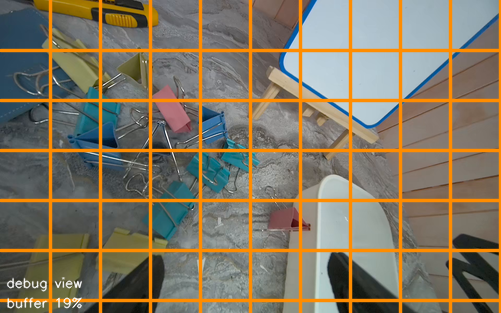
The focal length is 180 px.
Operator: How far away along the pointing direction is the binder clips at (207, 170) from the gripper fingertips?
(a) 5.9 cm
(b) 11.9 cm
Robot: b
